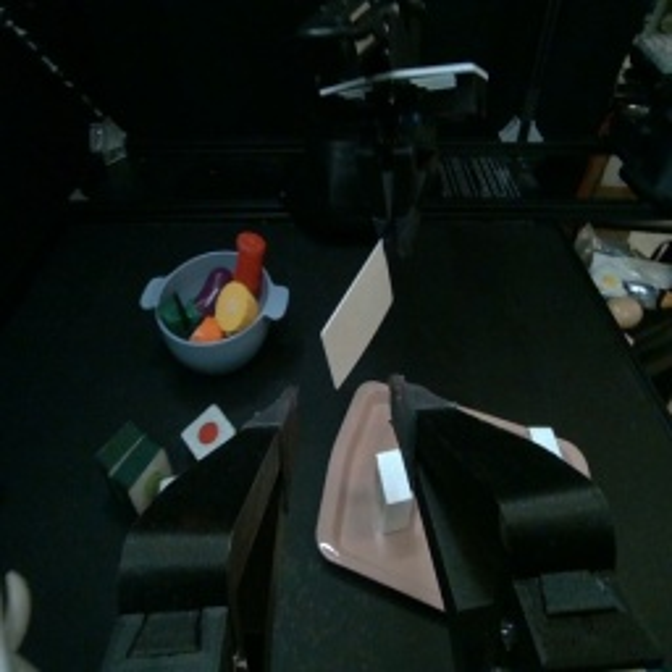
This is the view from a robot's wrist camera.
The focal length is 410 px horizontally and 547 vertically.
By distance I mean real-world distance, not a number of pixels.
<question>How distant is point (51, 628) from point (510, 405)?</question>
<answer>around 17.7 in</answer>
<question>In this picture, how far from the camera is point (510, 405)?</question>
<answer>around 17.6 in</answer>
<question>From where this photo was taken, how far away is point (376, 610)?</question>
<answer>around 12.9 in</answer>
<question>How far off is point (82, 481) from whoever took this picture?</question>
<answer>around 15.6 in</answer>
<question>Which sits further from the lens, point (53, 534) or point (318, 647)?</question>
<answer>point (53, 534)</answer>
<question>So how far away from us is point (392, 560) in this picture?</question>
<answer>around 13.4 in</answer>
